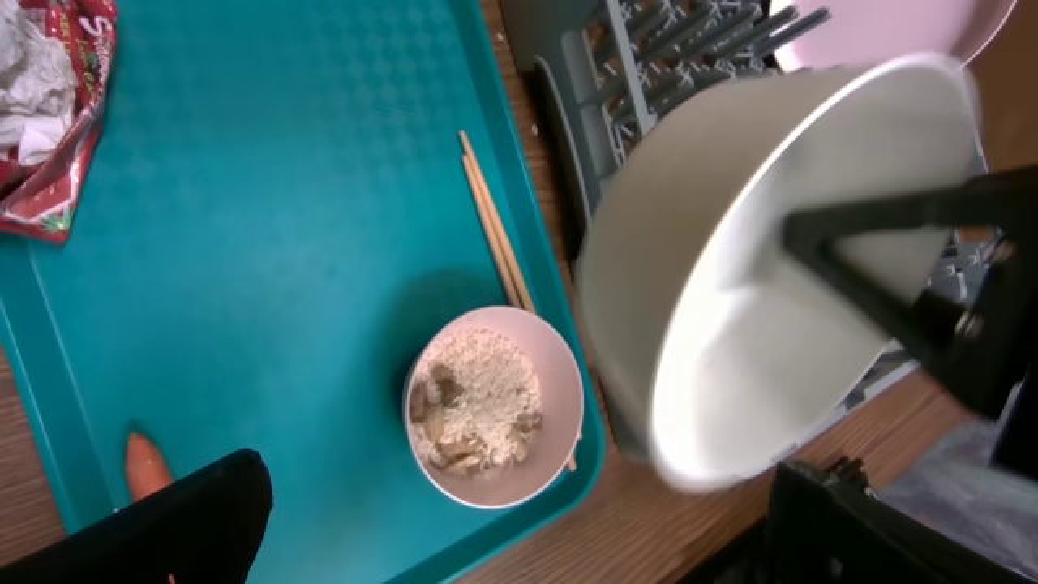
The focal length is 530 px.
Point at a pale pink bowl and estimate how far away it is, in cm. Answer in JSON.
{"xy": [503, 492], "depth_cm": 32.5}
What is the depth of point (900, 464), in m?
0.62
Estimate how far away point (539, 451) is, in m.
0.35
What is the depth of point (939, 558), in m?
0.06
